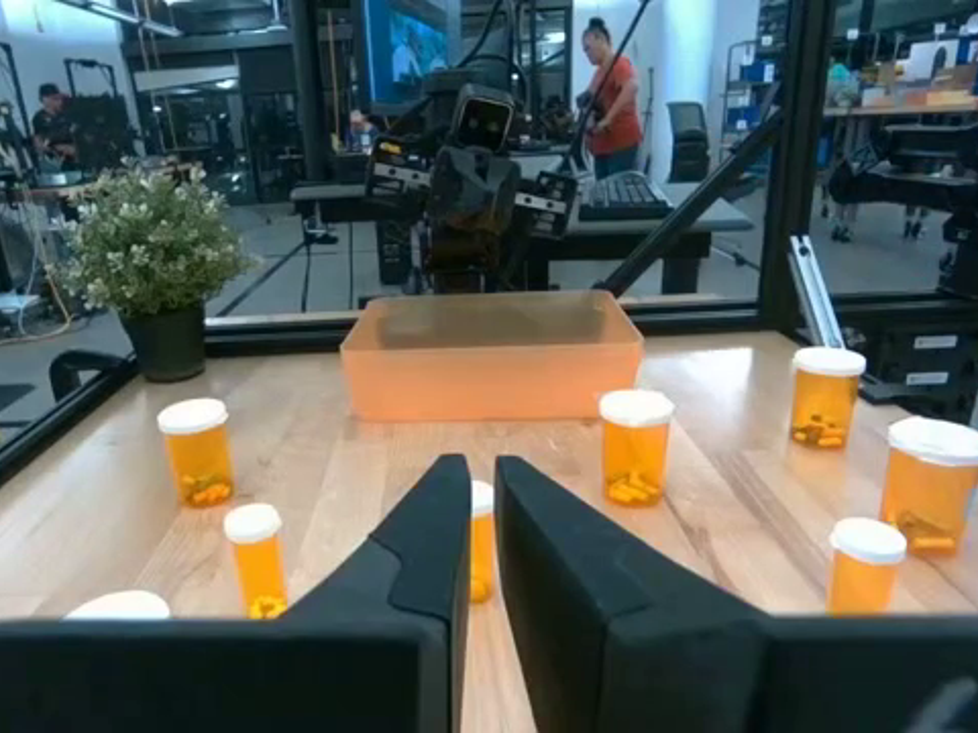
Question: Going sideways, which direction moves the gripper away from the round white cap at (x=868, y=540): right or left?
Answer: left

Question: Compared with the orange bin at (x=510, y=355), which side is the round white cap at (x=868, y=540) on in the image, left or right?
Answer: right

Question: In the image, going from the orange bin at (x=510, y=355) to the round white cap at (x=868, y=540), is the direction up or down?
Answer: down

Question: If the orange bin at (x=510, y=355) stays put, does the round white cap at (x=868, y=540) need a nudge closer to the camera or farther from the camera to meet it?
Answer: farther

